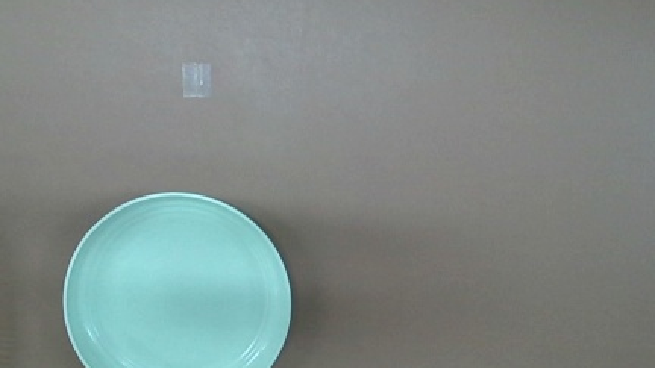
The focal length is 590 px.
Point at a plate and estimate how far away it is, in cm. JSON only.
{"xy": [176, 285], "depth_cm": 52.6}
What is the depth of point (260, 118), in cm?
51.7
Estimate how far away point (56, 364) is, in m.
0.540
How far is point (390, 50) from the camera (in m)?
0.509
